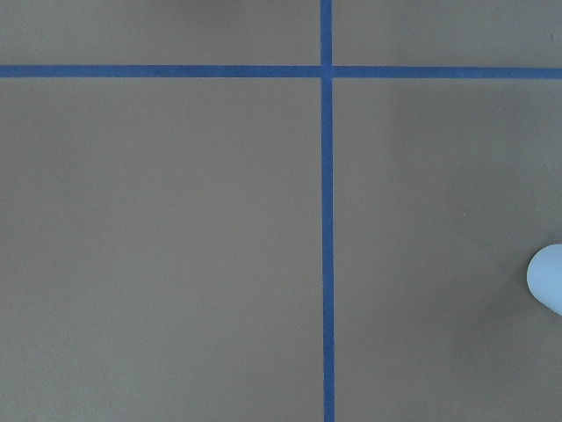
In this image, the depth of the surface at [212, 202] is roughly 0.353 m.
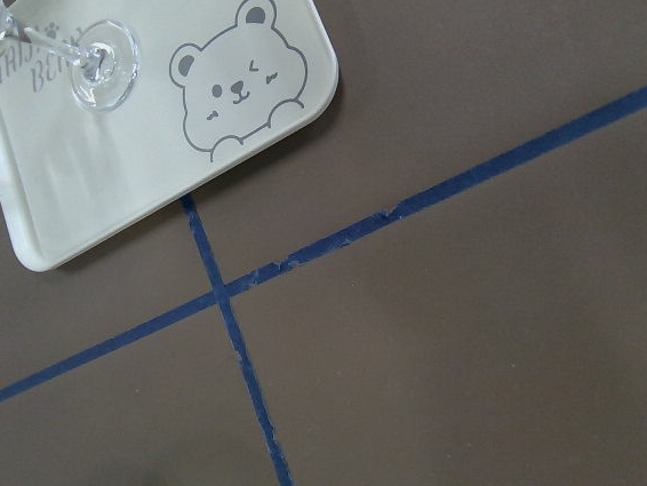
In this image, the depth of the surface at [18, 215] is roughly 0.437 m.
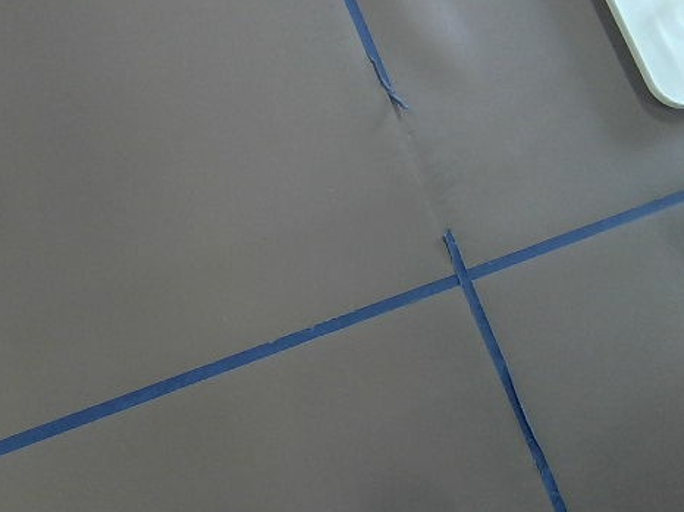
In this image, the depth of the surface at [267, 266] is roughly 0.521 m.
